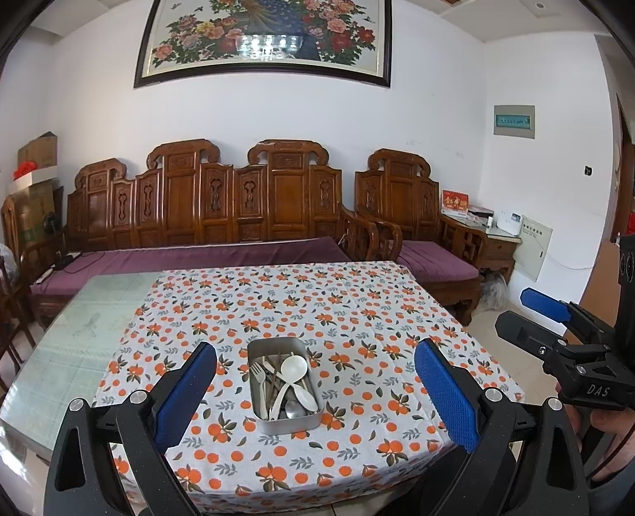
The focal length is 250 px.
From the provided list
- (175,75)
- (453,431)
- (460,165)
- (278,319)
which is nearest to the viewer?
(453,431)

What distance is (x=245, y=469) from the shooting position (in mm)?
284

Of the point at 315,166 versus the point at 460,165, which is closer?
the point at 315,166

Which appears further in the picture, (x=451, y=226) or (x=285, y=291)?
(x=451, y=226)

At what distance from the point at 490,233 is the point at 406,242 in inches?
25.37

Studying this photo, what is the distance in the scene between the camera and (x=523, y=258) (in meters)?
1.490

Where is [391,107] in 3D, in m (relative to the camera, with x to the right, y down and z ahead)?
(0.538, -1.107, 1.556)

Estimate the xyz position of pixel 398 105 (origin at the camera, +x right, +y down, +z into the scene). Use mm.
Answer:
(596, -1134, 1558)

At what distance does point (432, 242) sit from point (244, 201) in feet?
4.524

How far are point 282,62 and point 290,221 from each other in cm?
111.0

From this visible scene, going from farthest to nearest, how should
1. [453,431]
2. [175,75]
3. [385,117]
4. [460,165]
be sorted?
[460,165] → [385,117] → [175,75] → [453,431]

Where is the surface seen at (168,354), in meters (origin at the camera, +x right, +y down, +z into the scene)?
(-0.358, 0.226, 0.499)

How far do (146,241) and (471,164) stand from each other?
2627 mm

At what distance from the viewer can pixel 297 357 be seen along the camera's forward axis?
0.506 metres

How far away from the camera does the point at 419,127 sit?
1646 mm

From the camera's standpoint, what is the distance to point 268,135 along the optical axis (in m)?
1.491

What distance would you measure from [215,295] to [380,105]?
1.642m

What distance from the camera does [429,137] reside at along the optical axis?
1686mm

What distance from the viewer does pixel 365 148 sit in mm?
1643

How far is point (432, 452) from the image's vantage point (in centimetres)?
32.4

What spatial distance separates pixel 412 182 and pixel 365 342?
1.483 m

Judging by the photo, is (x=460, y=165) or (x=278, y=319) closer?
(x=278, y=319)

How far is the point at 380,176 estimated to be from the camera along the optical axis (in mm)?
1680
